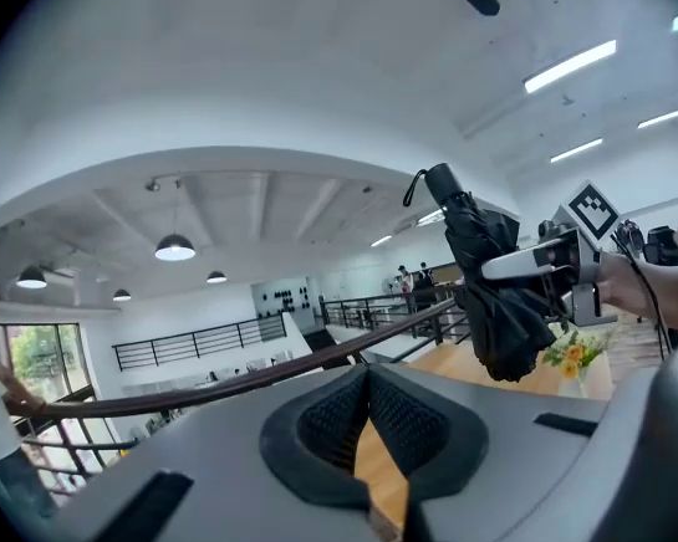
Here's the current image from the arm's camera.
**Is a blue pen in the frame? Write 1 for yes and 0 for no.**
0

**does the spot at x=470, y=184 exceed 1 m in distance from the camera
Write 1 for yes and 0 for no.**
1

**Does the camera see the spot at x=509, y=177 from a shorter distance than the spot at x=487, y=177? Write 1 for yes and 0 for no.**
0

